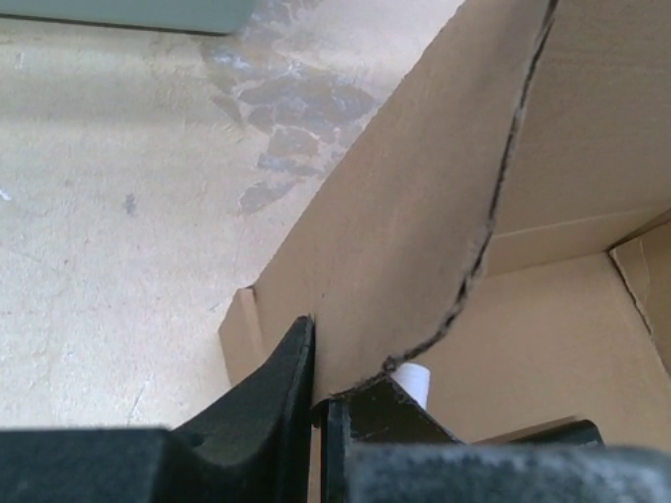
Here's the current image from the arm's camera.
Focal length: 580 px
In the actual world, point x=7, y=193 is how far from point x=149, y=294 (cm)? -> 7.6 cm
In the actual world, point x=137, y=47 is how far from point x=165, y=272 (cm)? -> 12.9 cm
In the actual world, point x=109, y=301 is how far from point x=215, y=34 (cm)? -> 16.6 cm
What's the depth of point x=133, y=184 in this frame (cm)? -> 28.1 cm
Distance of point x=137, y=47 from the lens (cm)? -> 31.0 cm
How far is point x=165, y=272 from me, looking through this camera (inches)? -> 10.6 in
